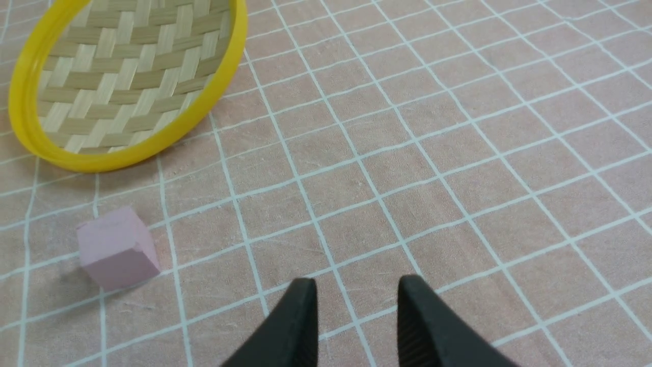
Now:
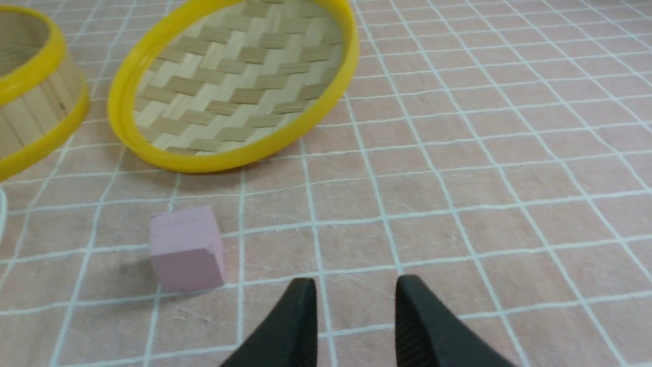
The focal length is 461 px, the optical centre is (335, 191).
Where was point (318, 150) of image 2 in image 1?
[228, 122]
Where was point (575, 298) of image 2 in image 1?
[462, 216]
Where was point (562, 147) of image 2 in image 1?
[451, 75]
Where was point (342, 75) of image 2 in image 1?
[230, 48]
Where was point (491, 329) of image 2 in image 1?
[394, 257]
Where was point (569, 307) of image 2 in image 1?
[457, 224]
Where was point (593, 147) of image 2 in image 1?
[478, 69]
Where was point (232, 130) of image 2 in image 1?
[139, 119]
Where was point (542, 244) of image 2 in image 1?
[434, 174]
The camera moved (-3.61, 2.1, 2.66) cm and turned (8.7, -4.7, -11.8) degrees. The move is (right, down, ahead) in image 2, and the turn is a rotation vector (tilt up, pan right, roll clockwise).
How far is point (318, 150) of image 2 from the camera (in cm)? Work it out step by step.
Match in image 1: (228, 122)
Lens distortion: small
With the camera's turn undone = (228, 122) rotated by (-8.7, 4.7, 11.8) degrees = (277, 177)
Disparity in x = 277 - 318 = -41 px
Pixels from centre = 277 - 335 = -58 px
Depth = (focal length * move right - pixels from centre * move ahead) / disparity = (461 * (-3.61) - (-58) * 2.66) / (-41) = (-1664.21 - (-154.28)) / (-41) = -1509.93 / (-41) = 36.8 cm
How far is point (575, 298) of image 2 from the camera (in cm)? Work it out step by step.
Match in image 1: (462, 216)
Lens distortion: small
With the camera's turn undone = (462, 216) rotated by (-8.7, 4.7, 11.8) degrees = (492, 320)
Disparity in x = 492 - 575 = -83 px
Pixels from centre = 492 - 335 = 157 px
Depth = (focal length * move right - pixels from centre * move ahead) / disparity = (461 * (-3.61) - 157 * 2.66) / (-83) = (-1664.21 - 417.62) / (-83) = -2081.83 / (-83) = 25.1 cm
